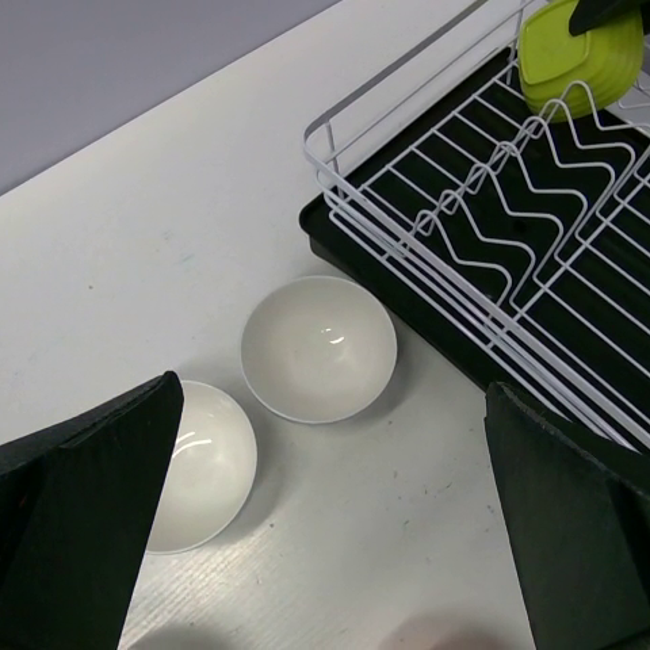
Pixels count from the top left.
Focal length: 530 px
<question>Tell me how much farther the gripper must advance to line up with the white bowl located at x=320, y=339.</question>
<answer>About 19.1cm</answer>
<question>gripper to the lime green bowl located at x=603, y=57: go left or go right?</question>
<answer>Right</answer>
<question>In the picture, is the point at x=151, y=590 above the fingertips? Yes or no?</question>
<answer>No</answer>
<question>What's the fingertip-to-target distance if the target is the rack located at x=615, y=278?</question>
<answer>About 36.1cm</answer>
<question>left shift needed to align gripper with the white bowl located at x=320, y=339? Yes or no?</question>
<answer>Yes</answer>
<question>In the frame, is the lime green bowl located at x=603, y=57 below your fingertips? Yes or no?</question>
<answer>No</answer>
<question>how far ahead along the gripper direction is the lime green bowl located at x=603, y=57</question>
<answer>About 35.0cm</answer>
